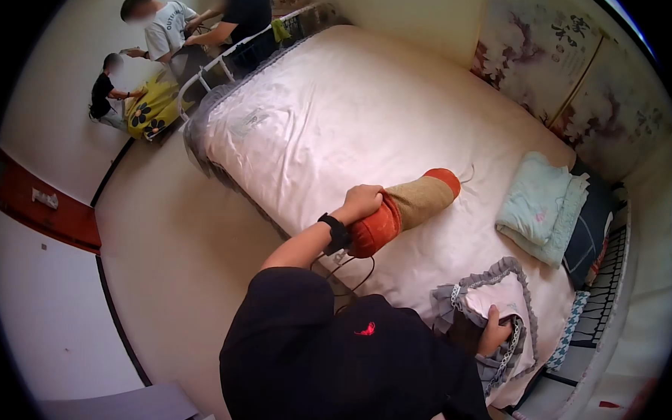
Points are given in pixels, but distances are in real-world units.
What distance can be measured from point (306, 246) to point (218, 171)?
1.137 m

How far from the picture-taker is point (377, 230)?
0.514 meters

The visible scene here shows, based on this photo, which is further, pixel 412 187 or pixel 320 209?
pixel 320 209

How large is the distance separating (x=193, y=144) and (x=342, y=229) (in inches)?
44.76

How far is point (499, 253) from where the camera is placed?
0.730 metres

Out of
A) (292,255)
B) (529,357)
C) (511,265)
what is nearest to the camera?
(292,255)

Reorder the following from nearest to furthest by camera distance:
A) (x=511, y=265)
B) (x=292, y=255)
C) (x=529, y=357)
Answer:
(x=292, y=255) < (x=529, y=357) < (x=511, y=265)

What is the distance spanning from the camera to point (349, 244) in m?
0.563

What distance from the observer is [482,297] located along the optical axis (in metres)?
0.386

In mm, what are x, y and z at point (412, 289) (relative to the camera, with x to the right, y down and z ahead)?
(260, 270, 727)

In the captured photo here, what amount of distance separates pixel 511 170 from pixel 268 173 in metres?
1.148

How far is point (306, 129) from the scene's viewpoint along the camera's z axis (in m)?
1.033

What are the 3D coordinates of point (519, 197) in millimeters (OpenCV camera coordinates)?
(735, -61, 711)

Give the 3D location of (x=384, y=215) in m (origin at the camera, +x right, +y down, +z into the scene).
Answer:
(0.112, 0.013, 0.530)

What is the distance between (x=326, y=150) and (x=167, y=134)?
236.2 cm

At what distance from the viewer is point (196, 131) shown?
3.611 ft

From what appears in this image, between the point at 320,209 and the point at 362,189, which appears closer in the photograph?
the point at 362,189

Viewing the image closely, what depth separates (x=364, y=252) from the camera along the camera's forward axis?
1.717 feet

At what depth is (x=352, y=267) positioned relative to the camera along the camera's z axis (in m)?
0.797

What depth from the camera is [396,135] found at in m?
1.011

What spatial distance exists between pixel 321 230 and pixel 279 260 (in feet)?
0.347

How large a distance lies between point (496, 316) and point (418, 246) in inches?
18.44

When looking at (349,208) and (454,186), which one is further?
(454,186)
